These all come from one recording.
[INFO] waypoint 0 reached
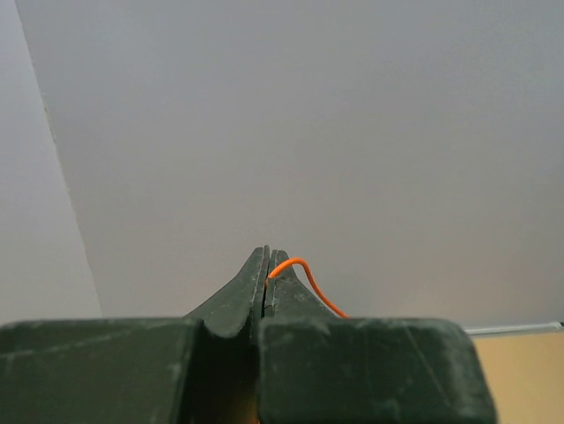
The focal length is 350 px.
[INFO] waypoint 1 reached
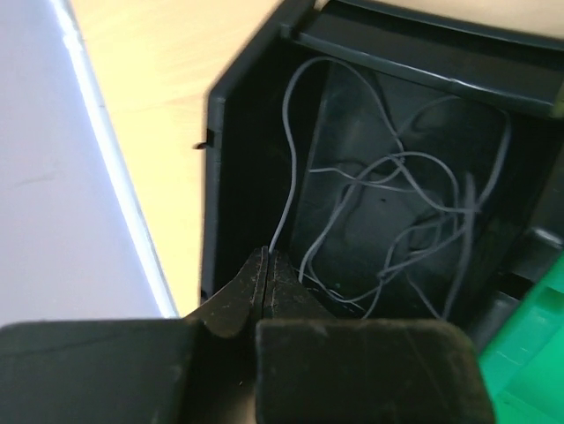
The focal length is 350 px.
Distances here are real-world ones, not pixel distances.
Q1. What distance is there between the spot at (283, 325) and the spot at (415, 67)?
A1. approx. 11.2 cm

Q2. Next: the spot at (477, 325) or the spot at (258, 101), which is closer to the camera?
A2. the spot at (477, 325)

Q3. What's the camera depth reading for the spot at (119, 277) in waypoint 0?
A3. approx. 71.8 cm

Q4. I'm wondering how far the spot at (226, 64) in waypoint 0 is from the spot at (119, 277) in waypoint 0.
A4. approx. 47.7 cm

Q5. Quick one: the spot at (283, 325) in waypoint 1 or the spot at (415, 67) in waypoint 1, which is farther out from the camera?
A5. the spot at (415, 67) in waypoint 1

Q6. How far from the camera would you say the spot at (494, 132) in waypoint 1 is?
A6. approx. 14.6 cm

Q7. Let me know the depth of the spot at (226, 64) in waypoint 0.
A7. approx. 56.4 cm

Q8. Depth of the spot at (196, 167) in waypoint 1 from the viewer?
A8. approx. 26.7 cm

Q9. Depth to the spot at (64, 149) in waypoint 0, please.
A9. approx. 59.1 cm

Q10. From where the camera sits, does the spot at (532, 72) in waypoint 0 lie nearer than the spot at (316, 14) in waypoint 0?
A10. no

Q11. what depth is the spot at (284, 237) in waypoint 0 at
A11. approx. 72.3 cm

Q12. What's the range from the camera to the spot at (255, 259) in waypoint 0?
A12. approx. 12.4 cm

